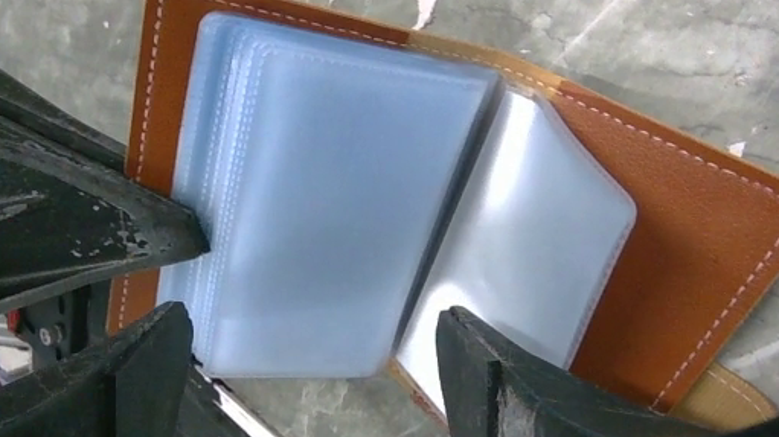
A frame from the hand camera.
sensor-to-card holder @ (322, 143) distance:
13.3 cm
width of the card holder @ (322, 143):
6.3 cm
